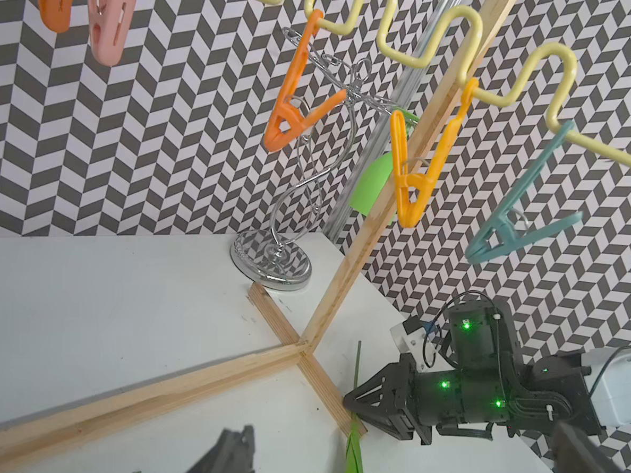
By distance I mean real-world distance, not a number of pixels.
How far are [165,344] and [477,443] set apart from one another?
1.577 feet

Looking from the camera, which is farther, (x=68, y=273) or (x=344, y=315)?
(x=344, y=315)

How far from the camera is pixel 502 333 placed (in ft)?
1.14

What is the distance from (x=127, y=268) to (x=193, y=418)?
228mm

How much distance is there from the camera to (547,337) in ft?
1.97

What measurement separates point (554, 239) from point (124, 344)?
66.5 cm

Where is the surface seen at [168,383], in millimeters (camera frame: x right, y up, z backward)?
(-141, -137, -388)

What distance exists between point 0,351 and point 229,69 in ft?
1.27

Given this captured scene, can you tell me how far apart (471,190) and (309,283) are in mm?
361

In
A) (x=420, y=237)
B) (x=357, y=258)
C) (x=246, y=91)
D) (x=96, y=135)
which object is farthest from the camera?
(x=420, y=237)

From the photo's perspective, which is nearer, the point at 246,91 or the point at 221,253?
the point at 246,91

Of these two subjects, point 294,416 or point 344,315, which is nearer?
point 294,416

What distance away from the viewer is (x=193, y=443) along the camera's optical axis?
1.269 feet

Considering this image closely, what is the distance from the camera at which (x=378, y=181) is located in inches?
21.95

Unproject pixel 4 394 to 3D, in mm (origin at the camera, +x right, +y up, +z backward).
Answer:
(-264, -128, -370)

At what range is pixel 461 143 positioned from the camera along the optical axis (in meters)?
0.68

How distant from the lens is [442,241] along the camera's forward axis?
718 millimetres

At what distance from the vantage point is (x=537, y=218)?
0.60 m

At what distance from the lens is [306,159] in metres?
0.73

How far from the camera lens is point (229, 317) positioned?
538mm

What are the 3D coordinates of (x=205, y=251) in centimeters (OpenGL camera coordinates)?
(-17.3, -2.5, -63.2)

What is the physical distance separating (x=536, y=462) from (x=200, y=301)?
0.60 meters

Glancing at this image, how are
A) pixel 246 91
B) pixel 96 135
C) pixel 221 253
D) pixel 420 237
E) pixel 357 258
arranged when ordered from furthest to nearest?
pixel 420 237
pixel 221 253
pixel 246 91
pixel 96 135
pixel 357 258
